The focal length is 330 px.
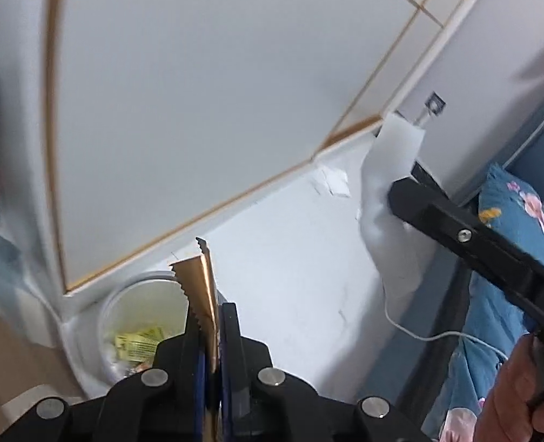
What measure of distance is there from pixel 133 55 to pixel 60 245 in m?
0.257

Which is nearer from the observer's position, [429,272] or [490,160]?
[429,272]

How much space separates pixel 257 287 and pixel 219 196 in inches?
10.13

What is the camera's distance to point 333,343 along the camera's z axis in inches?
31.87

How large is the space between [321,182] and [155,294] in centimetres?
78.9

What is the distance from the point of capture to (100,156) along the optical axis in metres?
0.297

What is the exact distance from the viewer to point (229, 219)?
2.863 ft

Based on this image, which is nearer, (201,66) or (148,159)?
(201,66)

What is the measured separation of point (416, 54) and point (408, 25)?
1.664 ft

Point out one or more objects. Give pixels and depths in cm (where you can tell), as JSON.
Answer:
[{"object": "gold-brown wrapper", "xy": [198, 290]}, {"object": "round white trash bin", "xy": [124, 295], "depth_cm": 43.3}]

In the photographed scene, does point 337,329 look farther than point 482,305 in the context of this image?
Yes

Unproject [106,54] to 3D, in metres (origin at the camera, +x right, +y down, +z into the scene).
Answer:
(-0.119, -0.129, 0.205)

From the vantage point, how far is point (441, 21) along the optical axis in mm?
964

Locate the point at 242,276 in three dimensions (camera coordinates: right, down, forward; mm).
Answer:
(-71, 136, 799)

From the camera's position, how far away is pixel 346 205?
1.148 meters

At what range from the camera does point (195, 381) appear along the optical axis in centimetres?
7.4

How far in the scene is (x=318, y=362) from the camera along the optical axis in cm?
75.9

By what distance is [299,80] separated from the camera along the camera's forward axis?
1.654 feet
